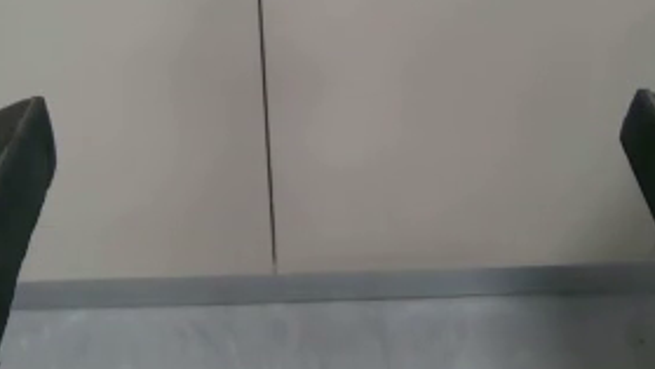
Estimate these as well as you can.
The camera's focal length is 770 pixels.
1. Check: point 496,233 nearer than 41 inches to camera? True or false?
true
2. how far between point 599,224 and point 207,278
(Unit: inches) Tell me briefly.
Estimated: 16.2 inches.
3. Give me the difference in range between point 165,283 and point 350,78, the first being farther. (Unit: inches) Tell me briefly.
My estimate is 8.9 inches.
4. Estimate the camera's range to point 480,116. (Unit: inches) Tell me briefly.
26.4 inches.
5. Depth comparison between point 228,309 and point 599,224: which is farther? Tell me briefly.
Point 228,309 is farther.
